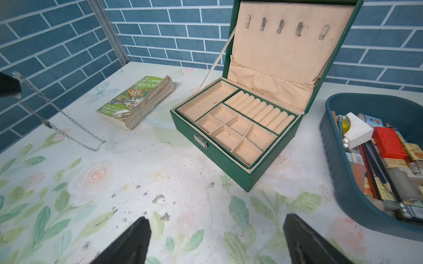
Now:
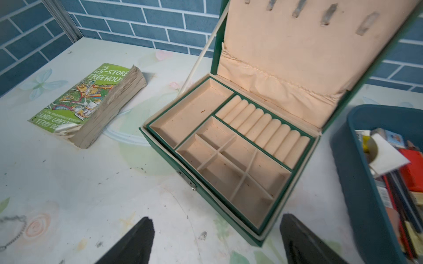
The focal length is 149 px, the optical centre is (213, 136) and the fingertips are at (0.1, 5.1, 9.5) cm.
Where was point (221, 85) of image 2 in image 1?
[229, 84]
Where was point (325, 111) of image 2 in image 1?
[305, 96]
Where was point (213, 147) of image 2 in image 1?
[221, 122]
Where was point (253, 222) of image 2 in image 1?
[246, 164]
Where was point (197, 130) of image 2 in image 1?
[210, 111]
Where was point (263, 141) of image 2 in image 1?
[259, 118]
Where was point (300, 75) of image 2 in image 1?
[286, 71]
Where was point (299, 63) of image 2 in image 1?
[284, 63]
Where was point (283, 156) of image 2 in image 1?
[273, 127]
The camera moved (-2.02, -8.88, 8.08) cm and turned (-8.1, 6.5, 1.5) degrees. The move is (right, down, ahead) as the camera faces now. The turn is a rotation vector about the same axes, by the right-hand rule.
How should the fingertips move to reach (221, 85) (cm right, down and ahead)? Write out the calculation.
Match in image 1: (229, 84)
Lens distortion: small, but non-square pixels can throw off triangulation
Depth by eye ~ 29.4 cm
Right of the camera ~ 1.5 cm
Down from the camera ~ -9.5 cm
From the fingertips = (right, down, depth) - fingertips = (1.5, -9.5, 29.4) - (0.1, 5.1, 9.5) = (1.4, -14.6, 19.9) cm
Between the fingers? no
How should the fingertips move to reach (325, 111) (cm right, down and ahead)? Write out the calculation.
Match in image 1: (305, 96)
Lens distortion: small
With the camera's turn undone = (305, 96) rotated by (8.1, -6.5, -1.5) degrees = (286, 73)
Parallax in x = 286 - 325 = -39 px
Pixels from centre = 286 - 213 = 73 px
Depth = (focal length * move right - pixels from centre * move ahead) / parallax = (149 * (-2.02) - 73 * 8.08) / (-39) = (-300.98 - 589.84) / (-39) = -890.82 / (-39) = 22.8 cm
Right of the camera ~ 17.2 cm
Down from the camera ~ -3.6 cm
From the fingertips = (right, down, depth) - fingertips = (17.2, -3.6, 22.8) - (0.1, 5.1, 9.5) = (17.1, -8.7, 13.3) cm
Between the fingers? no
